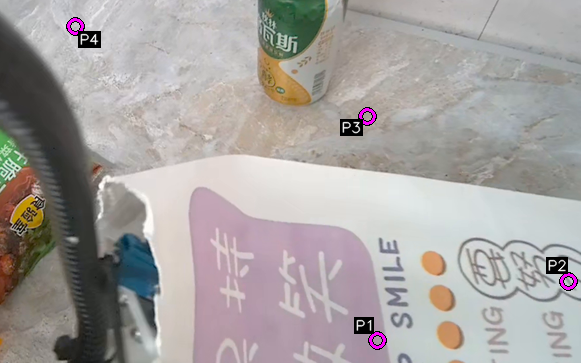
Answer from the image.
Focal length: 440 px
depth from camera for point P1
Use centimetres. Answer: 16.5 cm
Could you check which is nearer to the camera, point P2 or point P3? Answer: point P2
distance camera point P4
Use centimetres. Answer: 44.8 cm
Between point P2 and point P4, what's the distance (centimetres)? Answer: 46.1 cm
